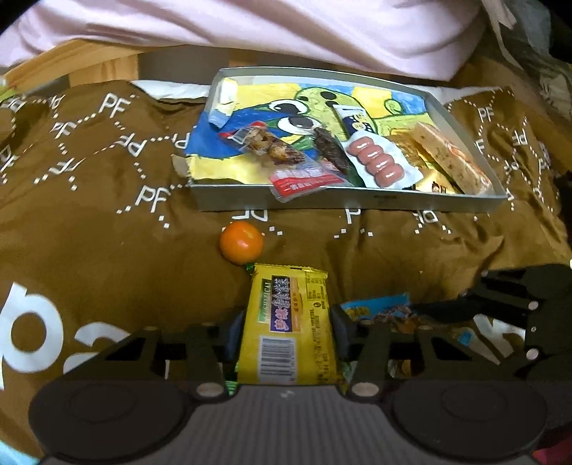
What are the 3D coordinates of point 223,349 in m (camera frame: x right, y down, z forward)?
(-0.024, 0.038, 0.092)

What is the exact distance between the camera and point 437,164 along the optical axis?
0.29 meters

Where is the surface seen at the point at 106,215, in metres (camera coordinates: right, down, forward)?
(-0.150, -0.028, 0.181)

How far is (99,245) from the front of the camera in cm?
16.1

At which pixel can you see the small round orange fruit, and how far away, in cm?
(241, 242), 19.1 cm

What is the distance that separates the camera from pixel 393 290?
20.2cm

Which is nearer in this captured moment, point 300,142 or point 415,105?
point 300,142

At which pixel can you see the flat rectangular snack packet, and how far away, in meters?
(291, 333), 0.128 meters

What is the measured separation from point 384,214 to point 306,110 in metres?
0.18

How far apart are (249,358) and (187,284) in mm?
85

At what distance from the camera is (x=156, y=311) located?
153mm

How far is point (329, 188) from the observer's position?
0.678 feet

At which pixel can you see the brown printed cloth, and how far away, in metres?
(107,229), 0.175 metres

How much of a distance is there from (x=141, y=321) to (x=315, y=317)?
4.24 inches

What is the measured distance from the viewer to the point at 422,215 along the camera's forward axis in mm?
252

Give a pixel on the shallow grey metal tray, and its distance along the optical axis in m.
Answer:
(358,206), 0.236 m

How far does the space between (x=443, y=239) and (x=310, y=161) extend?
0.508 feet

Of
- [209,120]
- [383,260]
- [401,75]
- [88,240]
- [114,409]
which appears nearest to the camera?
[114,409]

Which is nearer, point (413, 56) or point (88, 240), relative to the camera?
point (88, 240)

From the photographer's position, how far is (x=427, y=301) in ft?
0.65

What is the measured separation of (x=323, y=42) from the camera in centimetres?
30.7
